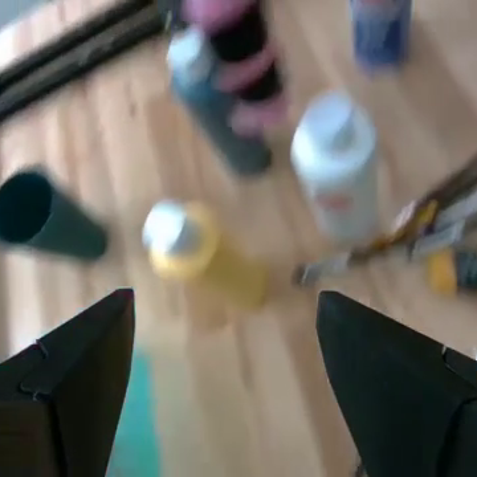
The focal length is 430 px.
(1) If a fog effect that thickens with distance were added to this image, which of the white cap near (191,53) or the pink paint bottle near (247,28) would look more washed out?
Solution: The white cap
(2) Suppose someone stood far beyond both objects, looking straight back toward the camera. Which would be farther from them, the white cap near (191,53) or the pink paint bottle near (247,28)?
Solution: The pink paint bottle
